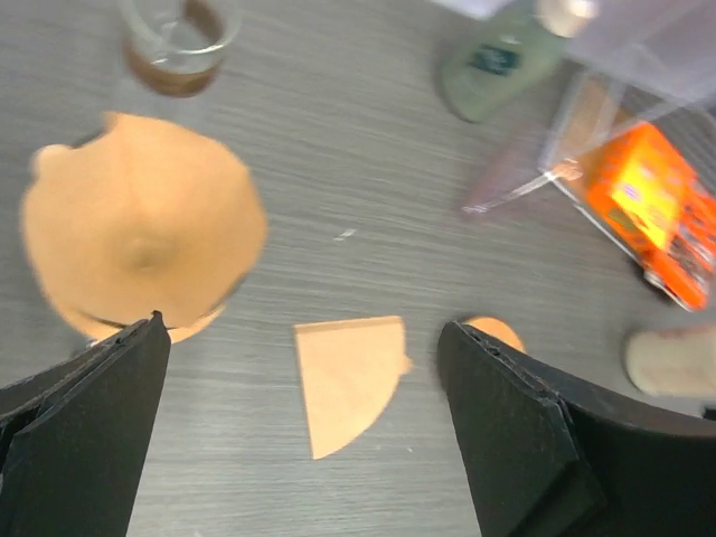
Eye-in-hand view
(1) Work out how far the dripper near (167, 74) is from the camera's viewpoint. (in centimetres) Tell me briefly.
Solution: Maybe 32.3cm.
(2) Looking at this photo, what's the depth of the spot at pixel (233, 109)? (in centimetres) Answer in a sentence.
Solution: The depth is 45.3cm.
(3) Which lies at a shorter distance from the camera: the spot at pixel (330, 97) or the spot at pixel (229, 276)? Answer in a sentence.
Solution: That's the spot at pixel (229, 276).
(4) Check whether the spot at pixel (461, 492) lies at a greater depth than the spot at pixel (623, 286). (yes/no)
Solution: No
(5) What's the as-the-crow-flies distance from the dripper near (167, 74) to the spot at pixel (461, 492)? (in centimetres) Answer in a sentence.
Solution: I'd say 45.1cm.
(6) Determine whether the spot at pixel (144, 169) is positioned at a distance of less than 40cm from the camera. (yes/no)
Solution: Yes
